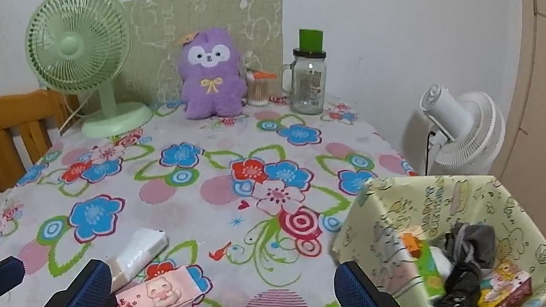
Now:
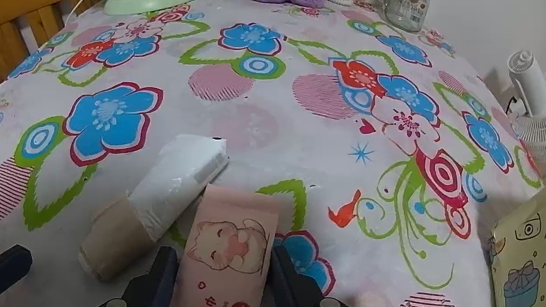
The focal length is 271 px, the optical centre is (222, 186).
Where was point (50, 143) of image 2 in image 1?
[60, 231]
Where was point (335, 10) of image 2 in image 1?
[249, 115]
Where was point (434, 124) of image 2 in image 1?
[303, 189]
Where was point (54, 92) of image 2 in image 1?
[57, 199]
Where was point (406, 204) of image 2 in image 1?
[263, 244]
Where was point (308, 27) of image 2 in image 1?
[222, 138]
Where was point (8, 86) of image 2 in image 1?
[19, 192]
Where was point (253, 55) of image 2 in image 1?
[179, 169]
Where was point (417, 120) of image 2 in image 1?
[288, 190]
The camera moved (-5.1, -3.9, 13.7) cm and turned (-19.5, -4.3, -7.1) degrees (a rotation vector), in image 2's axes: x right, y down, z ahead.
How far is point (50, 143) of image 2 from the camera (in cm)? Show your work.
Match in image 1: (60, 231)
Lens distortion: too large to triangulate
Depth ≈ 17.6 cm
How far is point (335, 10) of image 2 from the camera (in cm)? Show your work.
Match in image 1: (249, 115)
Lens distortion: too large to triangulate
Depth ≈ 33.2 cm
